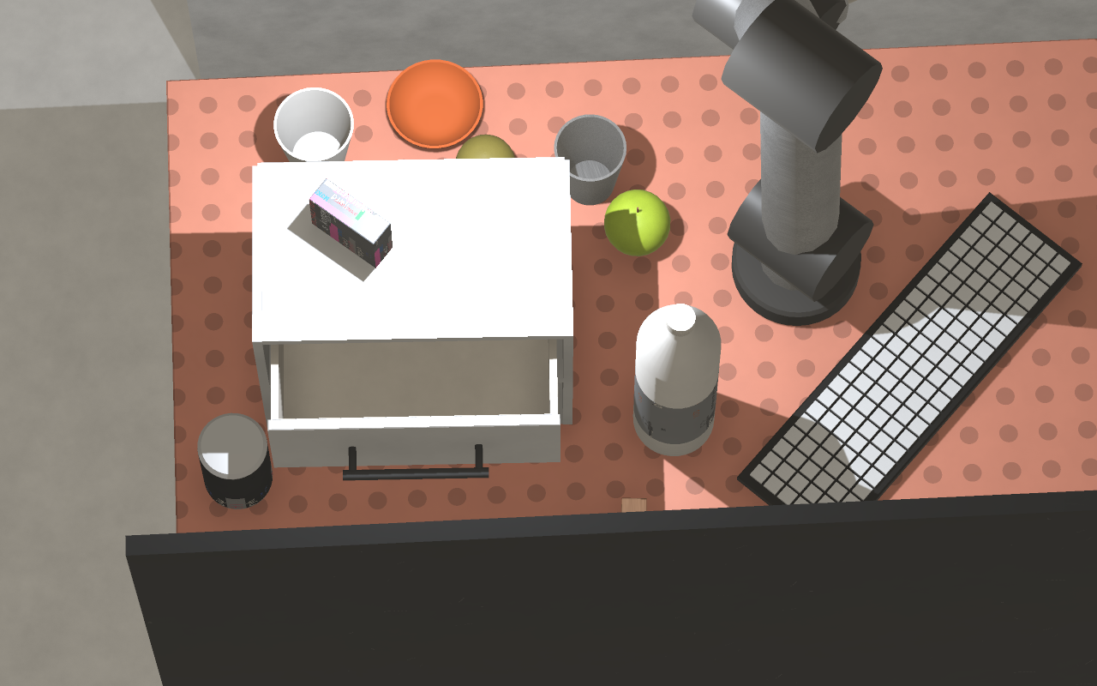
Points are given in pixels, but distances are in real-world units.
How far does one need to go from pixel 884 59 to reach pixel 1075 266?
1.060 ft

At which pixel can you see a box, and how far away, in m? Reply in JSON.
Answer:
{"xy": [350, 223], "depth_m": 4.789}

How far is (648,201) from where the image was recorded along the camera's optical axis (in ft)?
16.735

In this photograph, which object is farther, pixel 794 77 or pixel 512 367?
pixel 512 367

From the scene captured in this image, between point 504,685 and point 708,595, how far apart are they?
355 mm

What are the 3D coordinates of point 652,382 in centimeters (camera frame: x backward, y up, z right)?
(-487.4, -4.1, 10.8)

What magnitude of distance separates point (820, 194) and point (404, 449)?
0.506 m

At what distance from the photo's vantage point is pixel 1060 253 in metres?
5.133

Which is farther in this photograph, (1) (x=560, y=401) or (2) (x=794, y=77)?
(1) (x=560, y=401)

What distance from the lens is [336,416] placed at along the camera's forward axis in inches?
194.04

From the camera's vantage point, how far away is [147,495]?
19.497 ft

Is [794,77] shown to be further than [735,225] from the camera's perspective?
No

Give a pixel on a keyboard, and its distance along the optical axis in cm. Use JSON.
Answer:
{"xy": [914, 363], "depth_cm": 508.9}

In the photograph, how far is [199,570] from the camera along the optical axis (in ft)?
14.776

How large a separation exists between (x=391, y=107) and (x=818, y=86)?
2.610 ft

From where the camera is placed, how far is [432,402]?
4.934m

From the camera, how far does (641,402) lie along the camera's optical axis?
195.46 inches

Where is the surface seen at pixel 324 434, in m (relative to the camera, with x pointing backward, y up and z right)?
(-4.814, -0.094, -0.230)

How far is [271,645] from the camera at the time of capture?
15.583 feet
